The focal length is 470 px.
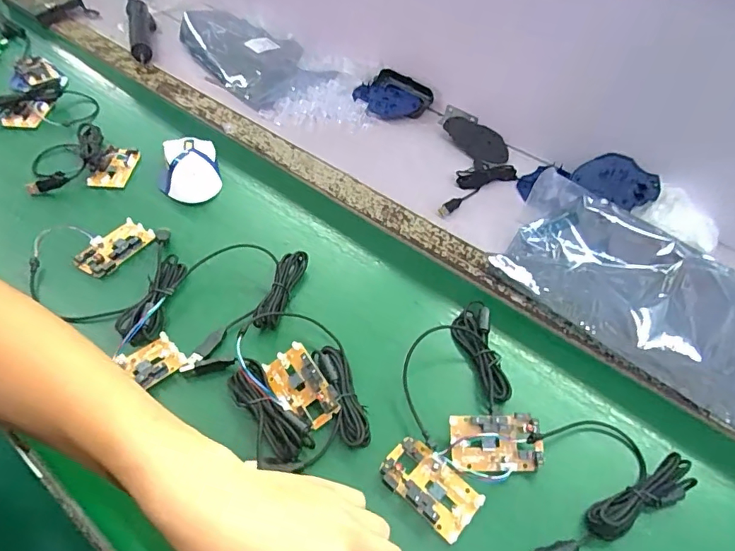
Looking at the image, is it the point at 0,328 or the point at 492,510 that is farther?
the point at 492,510

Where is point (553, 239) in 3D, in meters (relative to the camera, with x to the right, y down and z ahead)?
(0.226, -0.044, 0.569)

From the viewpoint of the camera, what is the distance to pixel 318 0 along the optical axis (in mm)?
1175

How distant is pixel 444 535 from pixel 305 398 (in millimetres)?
157

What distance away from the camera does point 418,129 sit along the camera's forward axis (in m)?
0.76

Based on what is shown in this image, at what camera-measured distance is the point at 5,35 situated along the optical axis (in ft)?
2.96

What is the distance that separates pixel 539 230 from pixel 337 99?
0.41 metres

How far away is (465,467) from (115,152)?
0.59 m

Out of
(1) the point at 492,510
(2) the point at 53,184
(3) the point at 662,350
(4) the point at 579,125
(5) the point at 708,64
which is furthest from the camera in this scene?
(4) the point at 579,125

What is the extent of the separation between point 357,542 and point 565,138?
3.132 ft

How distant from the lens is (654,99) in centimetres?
85.1

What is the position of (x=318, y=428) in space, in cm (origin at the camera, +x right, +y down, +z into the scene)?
(-4.2, 13.3, 41.0)

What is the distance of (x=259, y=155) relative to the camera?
68.4cm

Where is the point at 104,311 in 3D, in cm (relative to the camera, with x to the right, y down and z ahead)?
(-26.8, 3.7, 48.4)

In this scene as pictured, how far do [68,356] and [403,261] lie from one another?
13.88 inches

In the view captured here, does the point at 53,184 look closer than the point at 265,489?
No

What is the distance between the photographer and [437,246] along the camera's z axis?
22.73 inches

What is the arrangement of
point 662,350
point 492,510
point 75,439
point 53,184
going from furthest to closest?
point 53,184, point 662,350, point 492,510, point 75,439

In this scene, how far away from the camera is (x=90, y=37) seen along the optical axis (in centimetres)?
90.8

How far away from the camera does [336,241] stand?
0.58m

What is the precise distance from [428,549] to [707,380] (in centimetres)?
33.1

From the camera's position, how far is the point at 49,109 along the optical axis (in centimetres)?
72.5

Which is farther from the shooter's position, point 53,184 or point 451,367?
point 53,184
